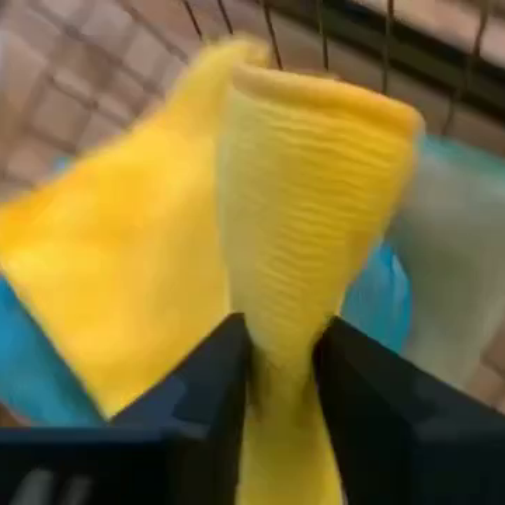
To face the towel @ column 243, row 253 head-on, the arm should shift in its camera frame up.
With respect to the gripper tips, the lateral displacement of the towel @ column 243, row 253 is 1 centimetre left.
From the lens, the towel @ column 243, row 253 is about 9 centimetres away.
